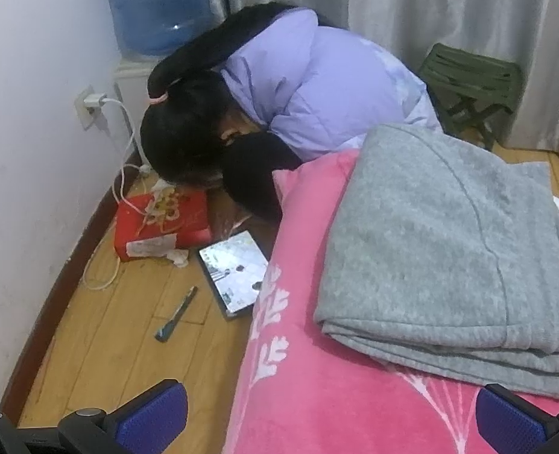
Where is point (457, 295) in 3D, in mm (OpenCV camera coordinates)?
(150, 56, 358)

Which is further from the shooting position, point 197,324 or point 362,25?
point 362,25

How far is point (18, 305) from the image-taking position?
36.27 inches

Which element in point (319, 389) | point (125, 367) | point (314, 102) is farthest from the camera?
point (125, 367)

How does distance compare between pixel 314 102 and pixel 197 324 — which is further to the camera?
pixel 197 324

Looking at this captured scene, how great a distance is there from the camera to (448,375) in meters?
0.357

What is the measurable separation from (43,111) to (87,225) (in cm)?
36.0

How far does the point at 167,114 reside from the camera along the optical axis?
0.737 m

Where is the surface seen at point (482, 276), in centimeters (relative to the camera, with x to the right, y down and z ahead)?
(17.4, 4.0, 35.9)

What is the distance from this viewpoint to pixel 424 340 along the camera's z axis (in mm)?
348

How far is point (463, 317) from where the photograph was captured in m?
0.346

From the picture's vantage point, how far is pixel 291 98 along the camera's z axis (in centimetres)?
74.6

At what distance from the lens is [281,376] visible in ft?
1.321

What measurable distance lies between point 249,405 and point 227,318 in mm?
624

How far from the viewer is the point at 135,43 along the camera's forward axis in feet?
3.745

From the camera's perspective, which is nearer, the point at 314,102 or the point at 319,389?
the point at 319,389

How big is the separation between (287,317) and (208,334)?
1.986ft

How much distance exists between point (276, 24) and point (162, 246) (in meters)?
0.631

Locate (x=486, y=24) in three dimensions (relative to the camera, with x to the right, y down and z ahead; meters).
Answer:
(0.590, -0.624, 1.146)

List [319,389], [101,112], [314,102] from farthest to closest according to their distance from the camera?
1. [101,112]
2. [314,102]
3. [319,389]

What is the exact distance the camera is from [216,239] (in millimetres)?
1145

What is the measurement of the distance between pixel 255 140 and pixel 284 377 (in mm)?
461

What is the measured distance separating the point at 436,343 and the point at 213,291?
0.760 metres
